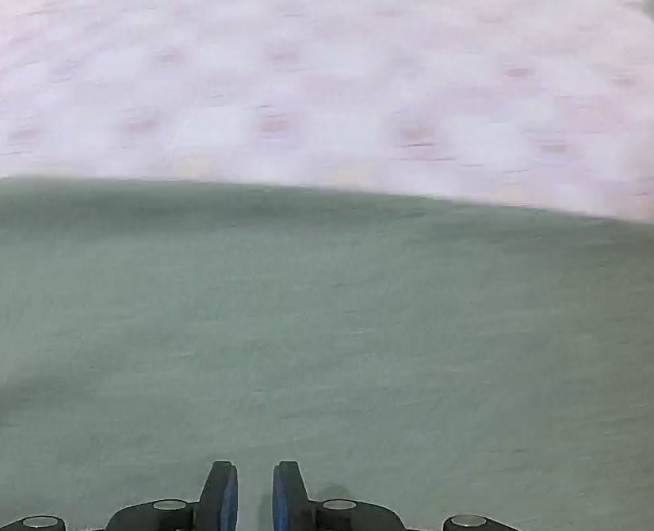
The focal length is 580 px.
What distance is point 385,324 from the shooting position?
0.217 metres

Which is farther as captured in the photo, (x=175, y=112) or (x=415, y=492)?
(x=175, y=112)

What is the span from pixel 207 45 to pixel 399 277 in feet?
0.777

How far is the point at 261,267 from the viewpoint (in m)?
0.235

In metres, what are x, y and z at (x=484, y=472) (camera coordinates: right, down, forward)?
(0.054, 0.067, 0.181)

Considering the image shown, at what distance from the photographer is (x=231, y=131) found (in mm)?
302

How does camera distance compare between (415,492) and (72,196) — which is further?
(72,196)

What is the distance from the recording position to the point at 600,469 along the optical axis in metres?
0.180

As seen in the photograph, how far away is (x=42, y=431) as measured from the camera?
0.187 metres

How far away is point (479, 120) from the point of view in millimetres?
311

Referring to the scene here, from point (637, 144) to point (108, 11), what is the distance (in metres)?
0.407

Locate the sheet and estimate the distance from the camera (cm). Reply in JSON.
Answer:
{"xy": [261, 51], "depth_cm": 36.5}

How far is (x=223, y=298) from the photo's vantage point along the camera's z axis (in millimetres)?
225

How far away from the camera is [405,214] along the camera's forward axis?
257mm

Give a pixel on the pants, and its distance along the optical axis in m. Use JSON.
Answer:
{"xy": [261, 353], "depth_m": 0.209}

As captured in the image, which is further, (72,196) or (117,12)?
(117,12)

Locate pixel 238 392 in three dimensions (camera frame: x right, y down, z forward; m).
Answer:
(-0.031, 0.044, 0.199)

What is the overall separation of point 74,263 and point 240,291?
7.7 cm

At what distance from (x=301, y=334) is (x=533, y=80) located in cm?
24.1
